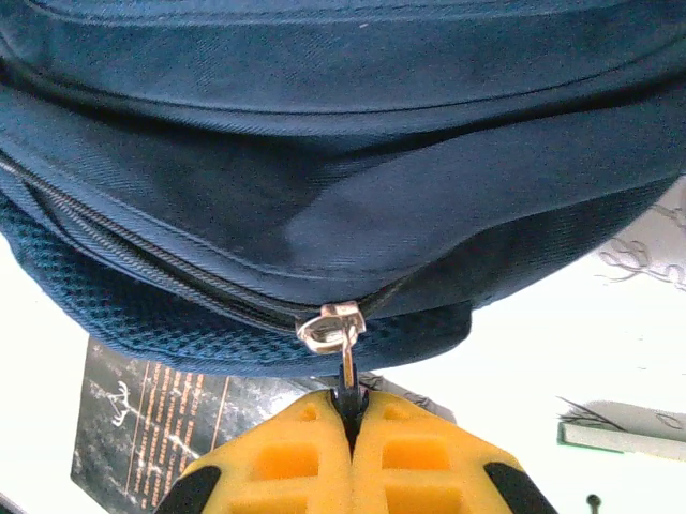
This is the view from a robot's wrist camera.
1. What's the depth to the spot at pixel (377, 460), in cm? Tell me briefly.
That's 6.4 centimetres.
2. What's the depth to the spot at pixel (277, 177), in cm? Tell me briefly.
That's 9.3 centimetres.
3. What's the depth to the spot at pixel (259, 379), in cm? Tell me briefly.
That's 19.5 centimetres.
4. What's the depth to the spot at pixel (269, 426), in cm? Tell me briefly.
That's 7.5 centimetres.
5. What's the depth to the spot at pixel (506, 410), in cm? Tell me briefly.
That's 15.8 centimetres.
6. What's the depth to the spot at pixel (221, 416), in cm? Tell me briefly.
That's 20.6 centimetres.
